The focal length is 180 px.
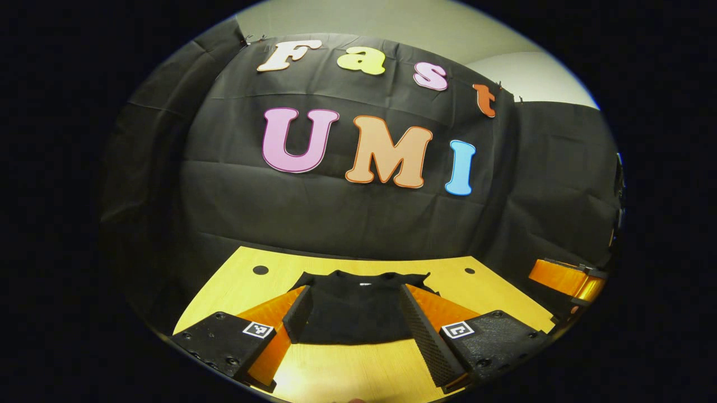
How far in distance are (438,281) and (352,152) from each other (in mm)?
612

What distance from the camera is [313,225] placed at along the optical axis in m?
0.68

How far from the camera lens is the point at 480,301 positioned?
1.222 ft

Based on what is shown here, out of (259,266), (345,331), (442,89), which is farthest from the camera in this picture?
(442,89)

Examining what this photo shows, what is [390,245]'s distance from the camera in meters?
0.74

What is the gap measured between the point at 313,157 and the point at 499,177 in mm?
872

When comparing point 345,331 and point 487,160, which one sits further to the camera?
point 487,160

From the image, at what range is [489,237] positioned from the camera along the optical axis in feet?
2.44

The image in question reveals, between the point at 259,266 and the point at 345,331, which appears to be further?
the point at 259,266

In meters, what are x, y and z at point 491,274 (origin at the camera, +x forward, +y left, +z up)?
(0.536, -0.563, -0.340)

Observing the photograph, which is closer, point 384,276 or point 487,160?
point 384,276

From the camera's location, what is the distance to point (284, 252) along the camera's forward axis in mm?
665

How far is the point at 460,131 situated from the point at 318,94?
63.0 cm

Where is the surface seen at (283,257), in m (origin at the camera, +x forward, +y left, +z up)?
(0.567, 0.267, -0.217)

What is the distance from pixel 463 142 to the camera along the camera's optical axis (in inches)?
25.13

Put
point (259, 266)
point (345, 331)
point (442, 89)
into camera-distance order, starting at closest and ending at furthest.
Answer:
1. point (345, 331)
2. point (259, 266)
3. point (442, 89)

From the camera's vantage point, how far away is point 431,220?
0.73 metres

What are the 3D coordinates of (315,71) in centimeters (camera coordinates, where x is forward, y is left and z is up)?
(55.5, 18.9, 66.1)

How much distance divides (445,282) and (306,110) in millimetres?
883

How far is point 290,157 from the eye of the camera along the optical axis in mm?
613

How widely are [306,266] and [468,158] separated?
0.81 metres

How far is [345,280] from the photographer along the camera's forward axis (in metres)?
0.47

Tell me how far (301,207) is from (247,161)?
1.010 ft
